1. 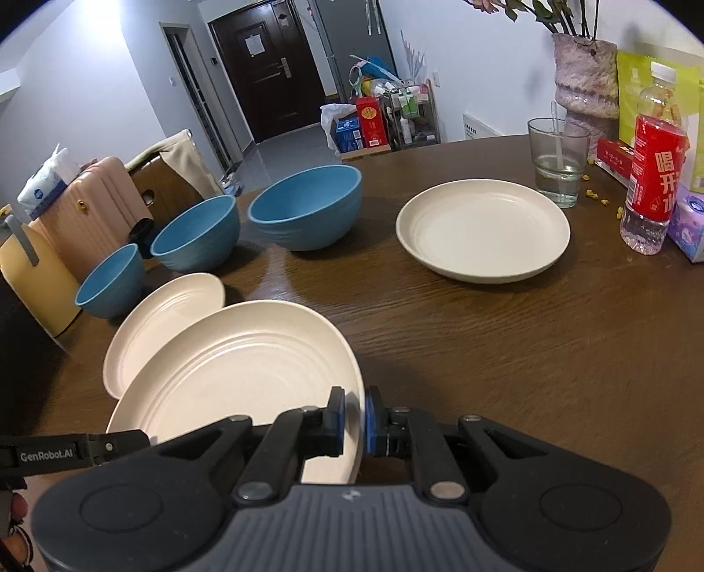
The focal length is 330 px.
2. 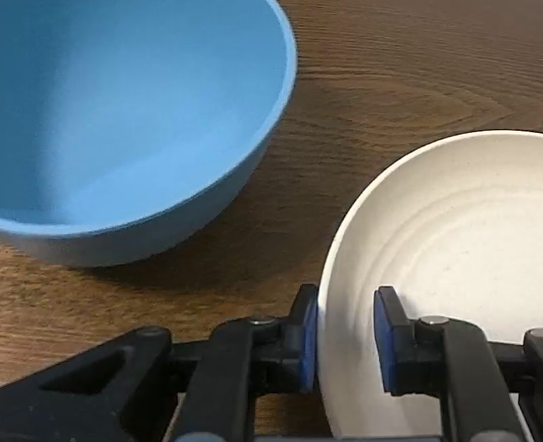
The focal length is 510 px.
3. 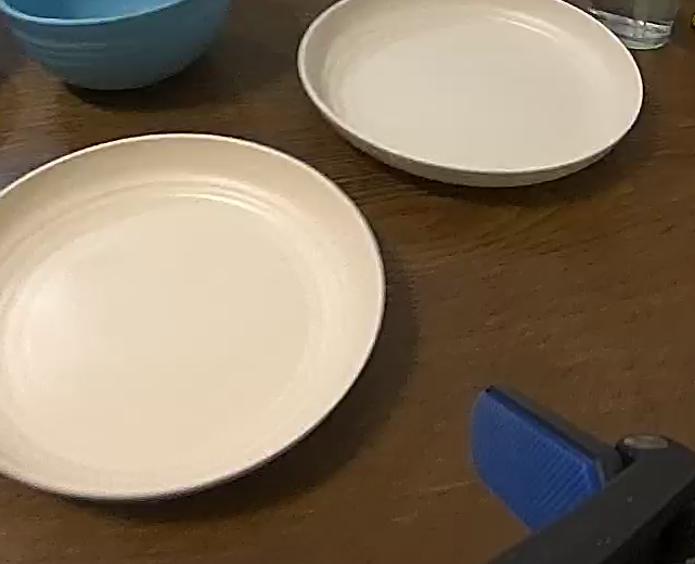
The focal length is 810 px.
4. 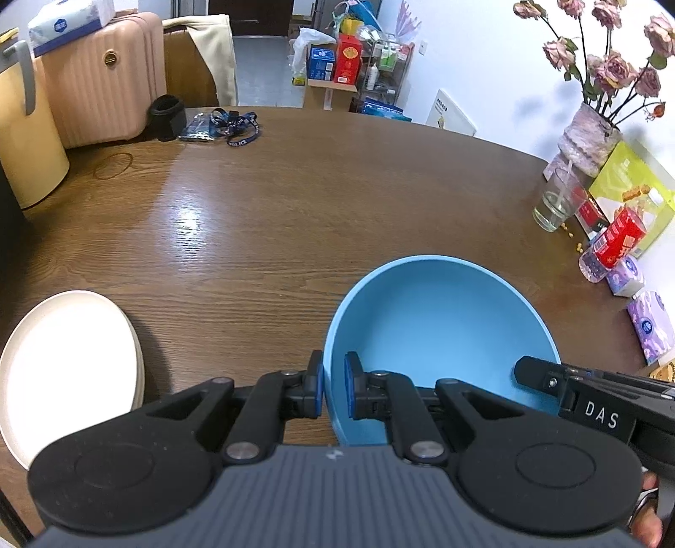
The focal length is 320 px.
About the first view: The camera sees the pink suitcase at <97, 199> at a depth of 47.2 cm.
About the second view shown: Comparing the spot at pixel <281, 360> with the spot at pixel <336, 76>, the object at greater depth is the spot at pixel <336, 76>.
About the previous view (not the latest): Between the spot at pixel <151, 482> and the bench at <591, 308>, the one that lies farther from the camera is the bench at <591, 308>.
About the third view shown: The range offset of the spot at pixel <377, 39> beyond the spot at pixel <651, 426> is 17.4 cm.
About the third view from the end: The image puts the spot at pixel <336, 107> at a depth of 25.9 cm.
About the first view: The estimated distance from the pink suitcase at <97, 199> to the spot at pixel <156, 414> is 55.8 cm.
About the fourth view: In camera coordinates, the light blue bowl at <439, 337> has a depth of 20.0 cm.
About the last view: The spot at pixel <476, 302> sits 19.4 cm from the camera.
